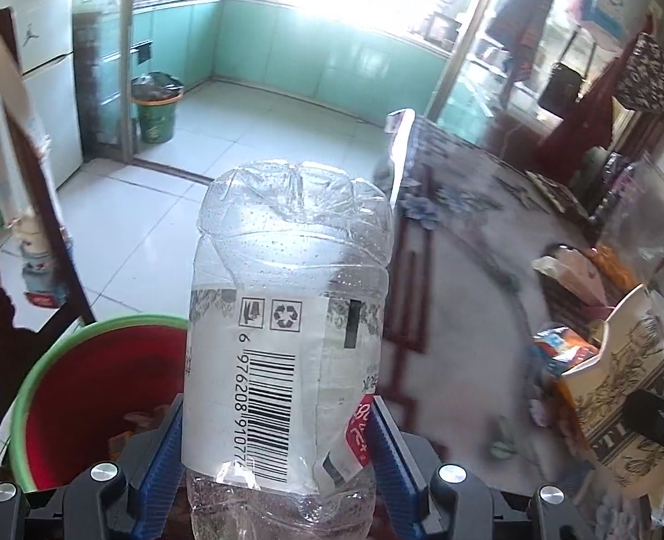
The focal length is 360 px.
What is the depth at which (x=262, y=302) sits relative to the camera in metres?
0.080

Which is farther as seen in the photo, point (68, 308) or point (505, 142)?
point (505, 142)

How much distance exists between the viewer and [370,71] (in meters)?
2.261

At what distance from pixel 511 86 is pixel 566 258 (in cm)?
83.8

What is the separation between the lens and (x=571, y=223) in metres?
0.649

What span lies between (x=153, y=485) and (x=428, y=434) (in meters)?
0.219

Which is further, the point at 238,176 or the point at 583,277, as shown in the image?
the point at 583,277

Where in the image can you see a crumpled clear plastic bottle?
(285, 365)

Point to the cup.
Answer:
[624,389]

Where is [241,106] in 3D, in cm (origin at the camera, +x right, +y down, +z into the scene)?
(-57.0, -112.0, 219.5)

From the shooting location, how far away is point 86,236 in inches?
44.58

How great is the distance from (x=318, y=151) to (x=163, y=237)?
3.581ft

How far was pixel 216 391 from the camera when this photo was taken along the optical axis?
0.079 meters

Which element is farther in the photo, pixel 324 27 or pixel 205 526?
pixel 324 27

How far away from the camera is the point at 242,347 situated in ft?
0.260

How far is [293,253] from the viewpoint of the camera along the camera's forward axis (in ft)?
0.269

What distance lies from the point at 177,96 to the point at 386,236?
6.099 ft

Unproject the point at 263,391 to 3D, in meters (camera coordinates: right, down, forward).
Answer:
(-0.015, 0.027, 0.077)

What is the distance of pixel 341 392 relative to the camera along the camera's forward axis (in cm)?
8.3
